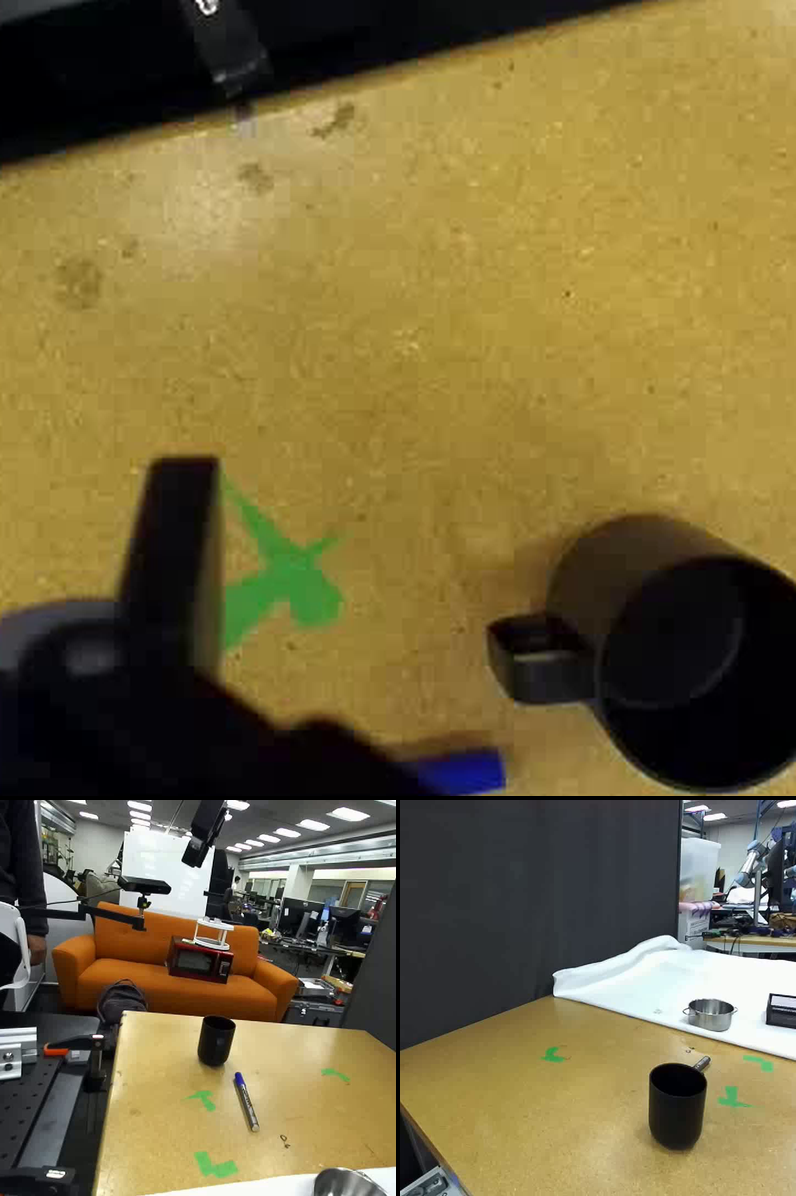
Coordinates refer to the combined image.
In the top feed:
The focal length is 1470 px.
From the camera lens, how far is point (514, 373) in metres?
0.589

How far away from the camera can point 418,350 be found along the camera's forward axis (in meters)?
0.584

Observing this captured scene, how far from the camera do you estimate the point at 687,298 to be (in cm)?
59.2

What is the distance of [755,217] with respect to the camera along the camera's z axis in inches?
23.25

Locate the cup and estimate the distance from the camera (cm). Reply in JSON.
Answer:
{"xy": [704, 663], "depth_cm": 57.0}

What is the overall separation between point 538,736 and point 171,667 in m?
0.512

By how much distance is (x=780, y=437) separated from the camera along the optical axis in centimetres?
60.2

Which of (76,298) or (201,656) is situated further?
(76,298)

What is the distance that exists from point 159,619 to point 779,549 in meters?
0.517

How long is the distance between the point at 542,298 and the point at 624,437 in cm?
6.5

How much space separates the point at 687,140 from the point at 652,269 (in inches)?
2.07

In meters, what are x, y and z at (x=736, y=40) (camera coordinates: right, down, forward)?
(0.134, -0.142, 0.582)

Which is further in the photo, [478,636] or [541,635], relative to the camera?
[478,636]

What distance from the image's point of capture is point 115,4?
1.733 feet

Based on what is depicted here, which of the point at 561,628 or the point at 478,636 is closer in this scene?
the point at 561,628

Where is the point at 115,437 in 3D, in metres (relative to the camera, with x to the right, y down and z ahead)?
(-0.112, 0.015, 0.576)

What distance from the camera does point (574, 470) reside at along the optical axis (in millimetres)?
596

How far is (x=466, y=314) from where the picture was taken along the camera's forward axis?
58.4cm
